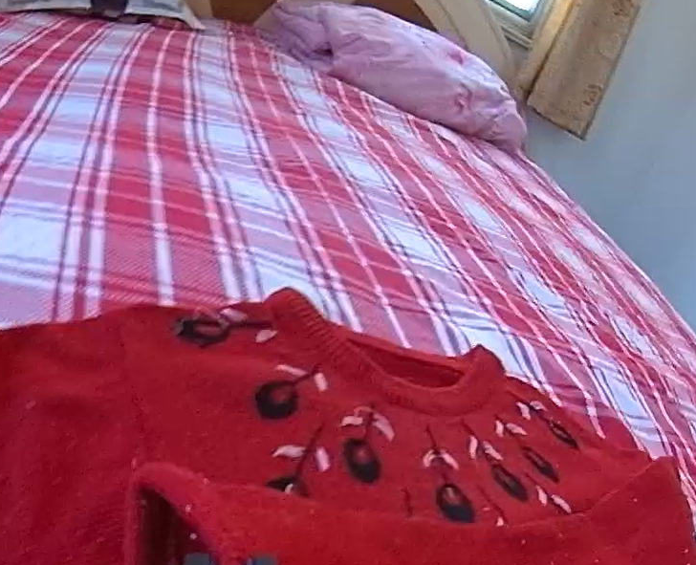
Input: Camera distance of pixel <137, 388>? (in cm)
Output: around 24.1 cm
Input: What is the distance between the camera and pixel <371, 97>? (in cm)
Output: around 113.2 cm
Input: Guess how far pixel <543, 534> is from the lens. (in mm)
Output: around 257 mm
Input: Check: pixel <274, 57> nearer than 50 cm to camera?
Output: no
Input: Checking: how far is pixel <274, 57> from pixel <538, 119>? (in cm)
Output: around 106.3 cm
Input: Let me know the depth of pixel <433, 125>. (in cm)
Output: around 123.0 cm
